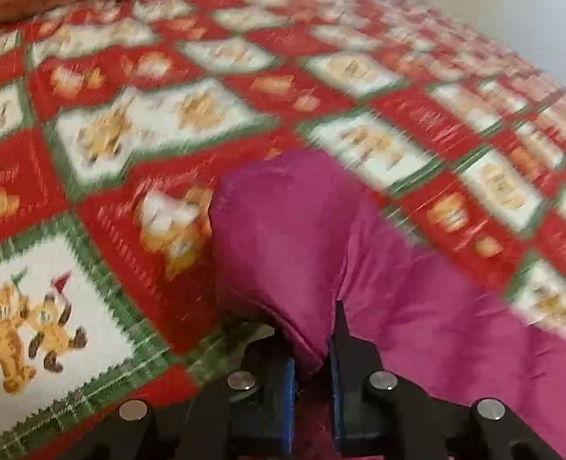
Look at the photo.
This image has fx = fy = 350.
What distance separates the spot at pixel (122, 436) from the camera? 5.4 cm
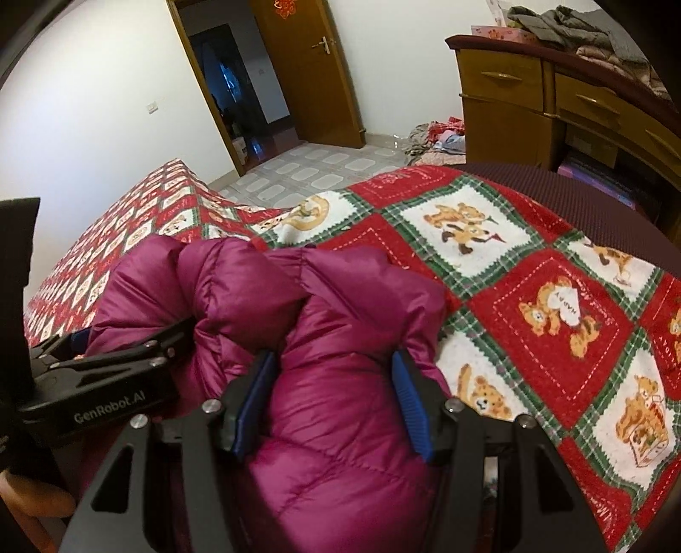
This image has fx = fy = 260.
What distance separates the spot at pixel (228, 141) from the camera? 195.6 cm
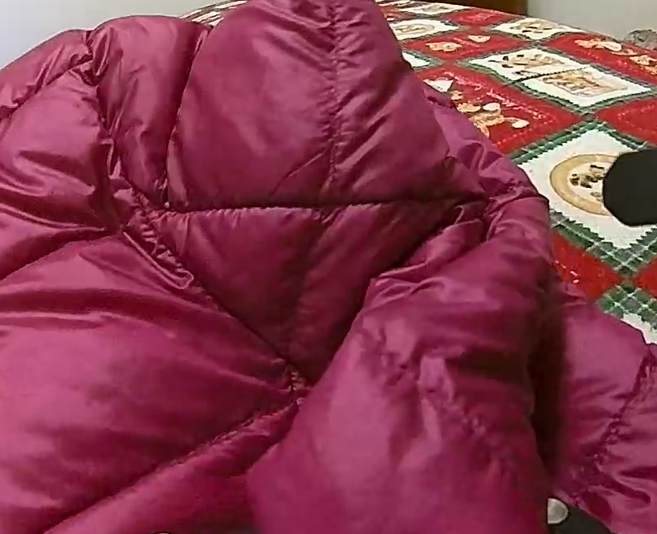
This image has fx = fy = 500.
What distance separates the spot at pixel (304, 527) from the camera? 6.6 cm
